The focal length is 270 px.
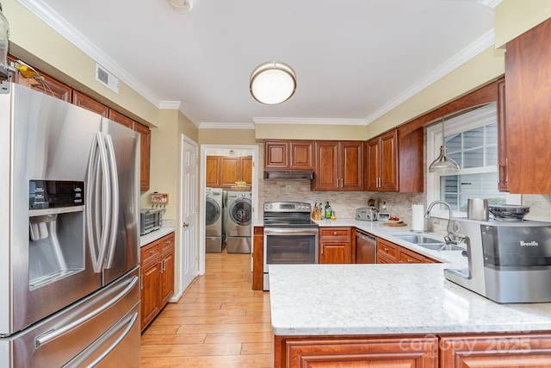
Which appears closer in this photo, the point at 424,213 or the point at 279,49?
the point at 279,49

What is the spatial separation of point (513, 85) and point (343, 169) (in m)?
2.69

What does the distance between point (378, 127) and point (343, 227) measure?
1.41 meters

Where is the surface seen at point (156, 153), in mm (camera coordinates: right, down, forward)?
(-1420, -359, 3158)

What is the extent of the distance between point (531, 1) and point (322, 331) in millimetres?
1722

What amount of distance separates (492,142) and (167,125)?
11.0 feet

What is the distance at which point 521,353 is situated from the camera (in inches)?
36.9

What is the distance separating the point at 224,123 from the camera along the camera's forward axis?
412cm

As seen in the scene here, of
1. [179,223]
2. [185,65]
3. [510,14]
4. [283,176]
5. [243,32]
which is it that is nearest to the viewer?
[510,14]

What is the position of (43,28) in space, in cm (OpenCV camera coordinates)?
(-135, -91, 154)

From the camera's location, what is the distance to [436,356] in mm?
933

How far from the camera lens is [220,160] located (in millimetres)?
5766

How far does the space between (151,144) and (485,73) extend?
10.5 feet

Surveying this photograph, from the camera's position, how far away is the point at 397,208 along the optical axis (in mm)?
3619

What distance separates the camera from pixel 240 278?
13.0 feet

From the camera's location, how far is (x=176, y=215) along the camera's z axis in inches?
124

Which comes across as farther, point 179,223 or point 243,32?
point 179,223

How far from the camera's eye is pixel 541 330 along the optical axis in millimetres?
934

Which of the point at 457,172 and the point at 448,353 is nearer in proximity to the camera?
the point at 448,353

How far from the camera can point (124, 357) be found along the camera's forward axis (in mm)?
1565

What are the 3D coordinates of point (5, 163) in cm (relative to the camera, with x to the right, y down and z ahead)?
(-95, -7, 93)

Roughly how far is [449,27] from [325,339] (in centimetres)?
192

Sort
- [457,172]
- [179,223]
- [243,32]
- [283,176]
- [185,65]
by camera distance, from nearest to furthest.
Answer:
[243,32], [185,65], [457,172], [179,223], [283,176]
